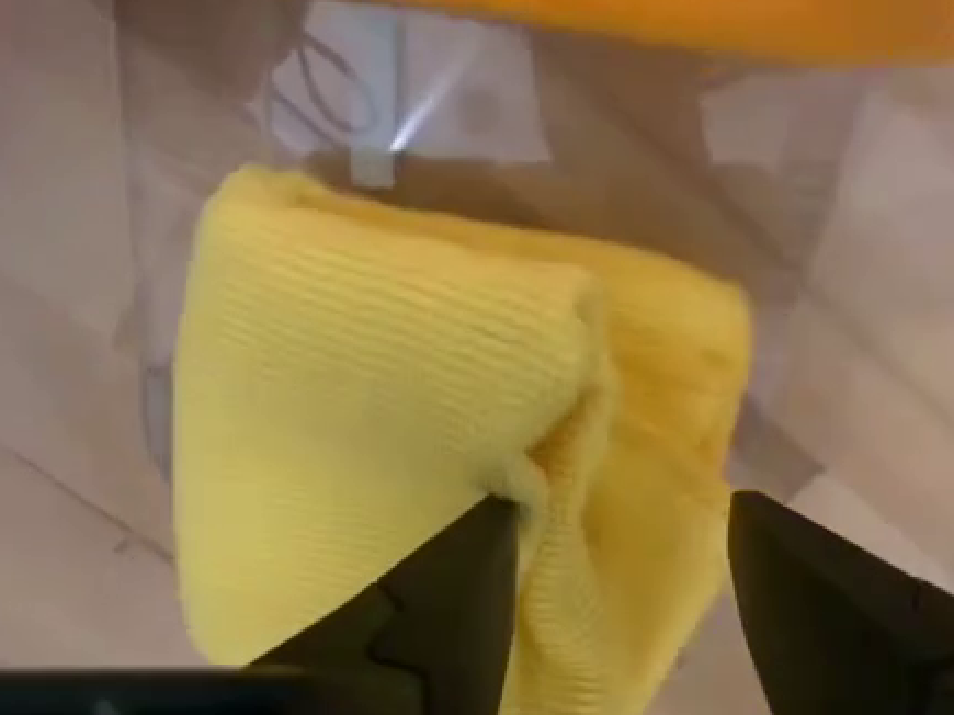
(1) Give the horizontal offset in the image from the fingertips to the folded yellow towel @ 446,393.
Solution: 29 mm left
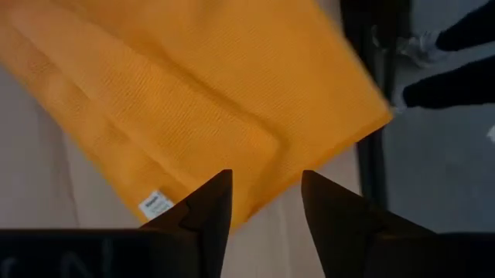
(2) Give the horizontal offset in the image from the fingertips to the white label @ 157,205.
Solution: 71 mm left
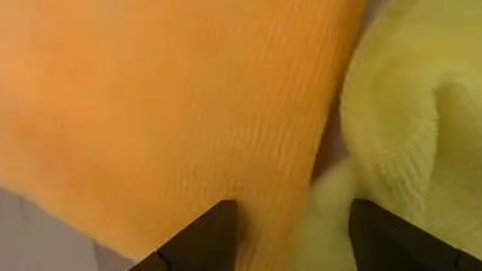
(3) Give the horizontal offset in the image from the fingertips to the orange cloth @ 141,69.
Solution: 49 mm left
